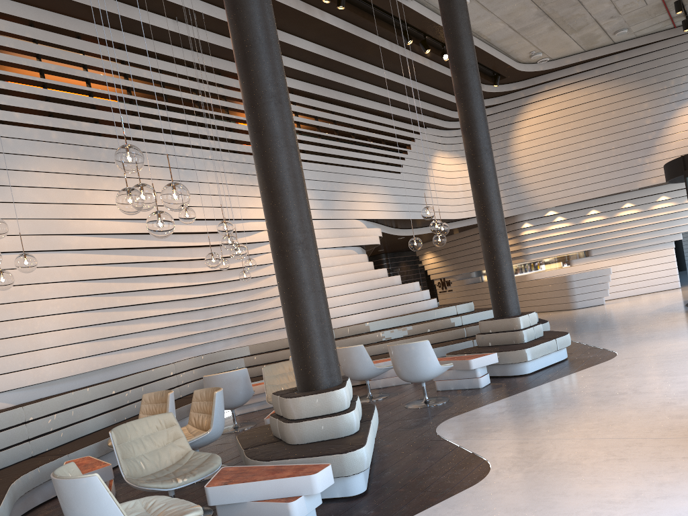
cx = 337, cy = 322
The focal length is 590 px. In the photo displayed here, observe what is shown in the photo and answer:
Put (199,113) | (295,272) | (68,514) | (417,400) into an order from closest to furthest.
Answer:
(68,514), (295,272), (417,400), (199,113)

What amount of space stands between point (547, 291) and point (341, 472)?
13440 mm

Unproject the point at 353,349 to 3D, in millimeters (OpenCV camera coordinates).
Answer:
(206, 356, 7634)

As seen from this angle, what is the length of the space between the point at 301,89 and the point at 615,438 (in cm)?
855

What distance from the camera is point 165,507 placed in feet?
11.4

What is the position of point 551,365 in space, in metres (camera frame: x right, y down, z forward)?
(2.85, 0.58, 7.89)

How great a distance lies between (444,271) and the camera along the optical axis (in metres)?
19.8

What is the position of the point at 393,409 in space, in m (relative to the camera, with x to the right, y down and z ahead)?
(0.66, 1.03, 6.95)

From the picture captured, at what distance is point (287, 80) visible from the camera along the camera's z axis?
10442 millimetres

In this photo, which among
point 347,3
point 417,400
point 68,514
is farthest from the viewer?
point 347,3

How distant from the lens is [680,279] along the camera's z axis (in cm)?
1902

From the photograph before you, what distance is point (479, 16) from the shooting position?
1119cm

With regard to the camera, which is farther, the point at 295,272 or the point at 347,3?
the point at 347,3

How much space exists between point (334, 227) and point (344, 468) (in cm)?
762

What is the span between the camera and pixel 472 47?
26.6ft

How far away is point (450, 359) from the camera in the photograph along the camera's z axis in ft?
24.8

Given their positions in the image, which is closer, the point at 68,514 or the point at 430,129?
the point at 68,514

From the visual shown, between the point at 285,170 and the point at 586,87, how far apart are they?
12.8 metres

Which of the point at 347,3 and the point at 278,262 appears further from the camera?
the point at 347,3

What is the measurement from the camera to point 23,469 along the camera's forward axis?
5.48 meters

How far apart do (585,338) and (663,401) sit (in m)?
4.77

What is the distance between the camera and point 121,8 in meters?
7.48

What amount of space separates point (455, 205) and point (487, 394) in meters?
9.66
